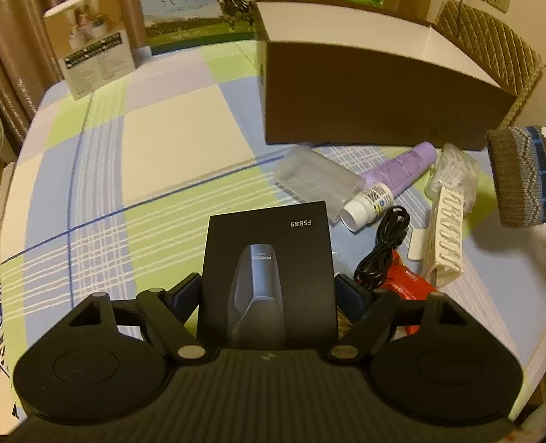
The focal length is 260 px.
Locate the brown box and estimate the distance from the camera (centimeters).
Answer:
[373,100], 22.9 centimeters

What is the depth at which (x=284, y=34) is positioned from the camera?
35.9 cm

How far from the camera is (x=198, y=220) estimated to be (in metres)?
0.227

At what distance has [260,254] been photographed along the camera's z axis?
13.6cm

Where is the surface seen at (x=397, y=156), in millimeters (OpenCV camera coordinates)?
(135, -70, 255)

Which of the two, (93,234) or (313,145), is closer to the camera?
(93,234)

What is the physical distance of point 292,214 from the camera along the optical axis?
0.524 feet

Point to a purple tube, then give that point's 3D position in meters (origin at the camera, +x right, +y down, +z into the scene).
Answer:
(401, 166), at (0.135, -0.057, 0.245)

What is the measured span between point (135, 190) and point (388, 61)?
0.911 ft

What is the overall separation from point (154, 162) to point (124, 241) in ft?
0.316

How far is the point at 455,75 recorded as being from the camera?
192 millimetres

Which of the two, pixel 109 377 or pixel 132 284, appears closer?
pixel 109 377

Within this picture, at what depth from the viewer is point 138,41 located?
41.1cm

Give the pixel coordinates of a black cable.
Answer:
[384,247]

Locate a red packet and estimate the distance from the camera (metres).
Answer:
(408, 285), 0.167 metres

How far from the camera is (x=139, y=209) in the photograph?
9.09 inches

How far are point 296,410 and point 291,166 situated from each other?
8.87 inches

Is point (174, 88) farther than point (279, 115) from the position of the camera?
Yes

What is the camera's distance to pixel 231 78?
353 mm

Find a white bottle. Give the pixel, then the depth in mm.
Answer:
(370,205), 210 mm

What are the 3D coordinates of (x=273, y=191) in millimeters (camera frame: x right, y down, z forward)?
(1, -29, 247)

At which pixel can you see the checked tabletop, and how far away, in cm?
(153, 139), 28.0 cm
